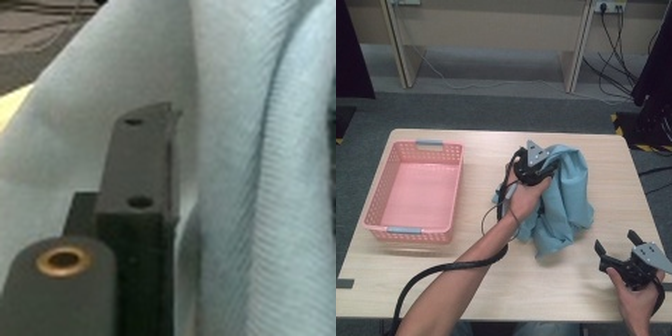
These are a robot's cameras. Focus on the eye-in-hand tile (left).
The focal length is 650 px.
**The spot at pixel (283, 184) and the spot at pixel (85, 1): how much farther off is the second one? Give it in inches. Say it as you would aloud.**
Seventy-one inches.

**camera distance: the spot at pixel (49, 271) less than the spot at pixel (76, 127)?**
Yep.

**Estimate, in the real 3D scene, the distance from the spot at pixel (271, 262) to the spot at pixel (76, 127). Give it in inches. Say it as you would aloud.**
Three inches.

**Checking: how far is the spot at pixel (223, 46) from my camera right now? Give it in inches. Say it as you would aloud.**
Three inches.

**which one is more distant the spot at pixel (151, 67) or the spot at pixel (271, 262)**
The spot at pixel (151, 67).

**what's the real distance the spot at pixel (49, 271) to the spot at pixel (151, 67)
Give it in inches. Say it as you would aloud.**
Two inches.

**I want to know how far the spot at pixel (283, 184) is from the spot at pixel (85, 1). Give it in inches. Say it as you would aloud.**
Seventy-four inches.

